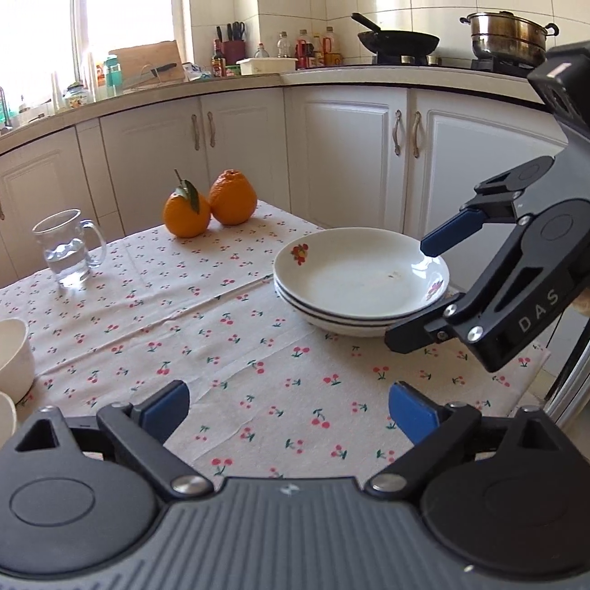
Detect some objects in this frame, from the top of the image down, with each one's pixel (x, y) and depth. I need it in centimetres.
black frying pan: [377, 41], 89.1 cm
sauce bottle: [304, 43], 127.7 cm
sauce bottle: [331, 54], 137.2 cm
sauce bottle: [218, 60], 132.2 cm
wooden cutting board: [136, 62], 113.3 cm
white plastic container: [253, 66], 111.5 cm
orange fruit: [233, 199], 52.1 cm
orange fruit: [179, 217], 49.1 cm
glass mug: [60, 235], 37.5 cm
white plate: [355, 274], 39.6 cm
white plate: [339, 328], 28.3 cm

